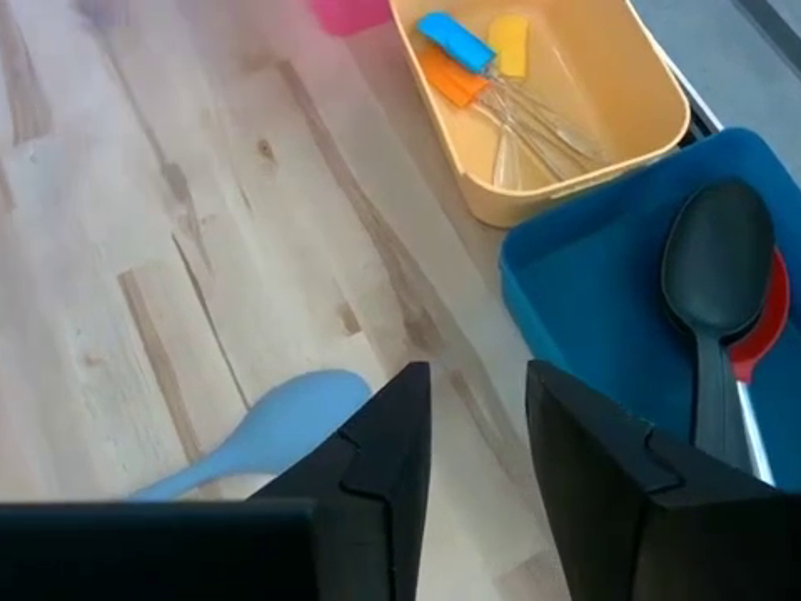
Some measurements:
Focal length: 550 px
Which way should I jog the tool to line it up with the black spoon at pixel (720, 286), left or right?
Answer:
right
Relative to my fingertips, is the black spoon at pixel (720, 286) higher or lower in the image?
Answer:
higher
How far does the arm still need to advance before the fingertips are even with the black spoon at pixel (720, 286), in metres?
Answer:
0.220m
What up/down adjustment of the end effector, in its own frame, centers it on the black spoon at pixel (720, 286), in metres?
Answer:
down 0.055m
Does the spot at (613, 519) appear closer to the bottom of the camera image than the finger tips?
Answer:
yes
